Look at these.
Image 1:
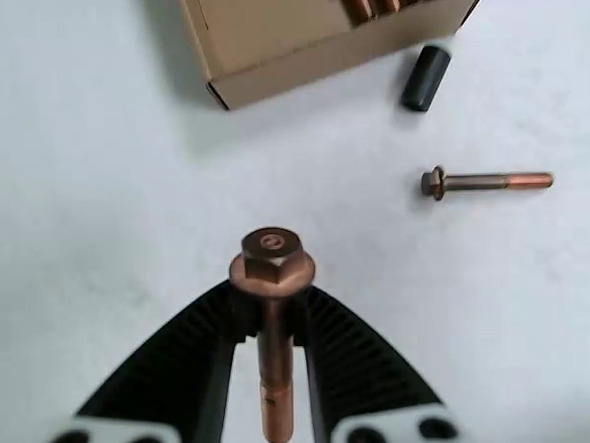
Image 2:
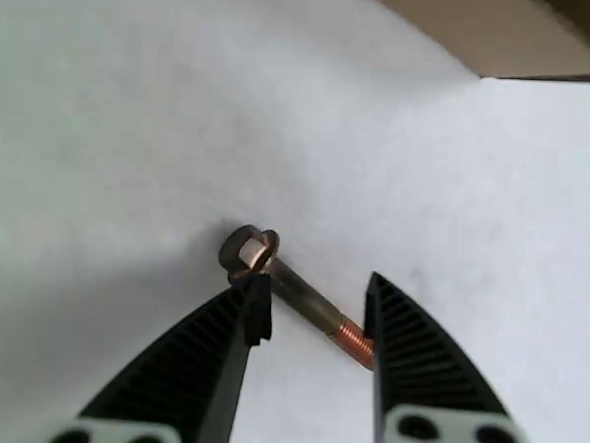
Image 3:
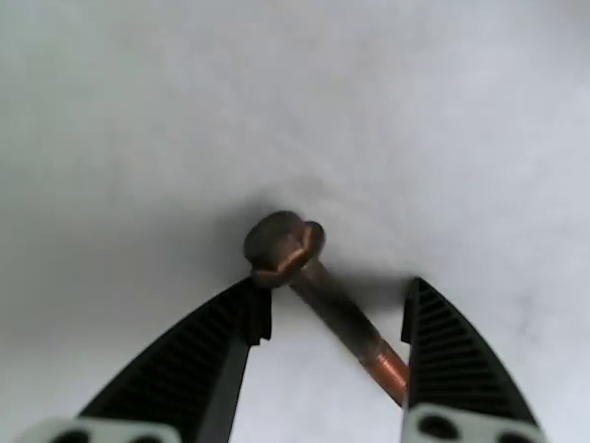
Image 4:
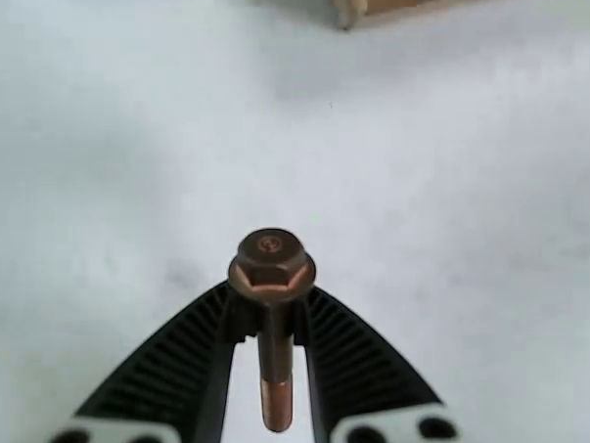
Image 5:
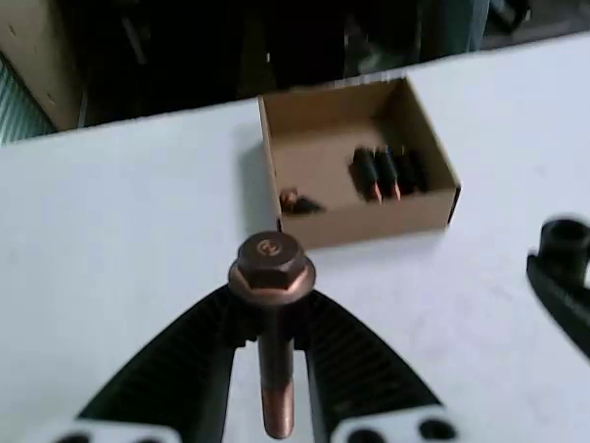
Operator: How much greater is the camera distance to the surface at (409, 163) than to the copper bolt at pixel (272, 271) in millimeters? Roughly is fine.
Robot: About 307 millimeters.
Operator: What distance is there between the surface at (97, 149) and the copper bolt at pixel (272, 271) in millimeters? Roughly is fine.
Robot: About 434 millimeters.
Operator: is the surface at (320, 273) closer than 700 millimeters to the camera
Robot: Yep.
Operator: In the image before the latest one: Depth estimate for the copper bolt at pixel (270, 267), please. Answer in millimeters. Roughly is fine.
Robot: About 113 millimeters.
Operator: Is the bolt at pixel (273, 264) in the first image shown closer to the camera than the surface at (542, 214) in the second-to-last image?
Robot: Yep.
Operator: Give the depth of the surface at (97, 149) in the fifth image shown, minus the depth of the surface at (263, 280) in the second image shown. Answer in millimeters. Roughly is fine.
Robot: 352 millimeters.
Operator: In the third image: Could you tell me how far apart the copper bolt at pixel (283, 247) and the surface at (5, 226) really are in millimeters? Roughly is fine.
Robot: About 80 millimeters.
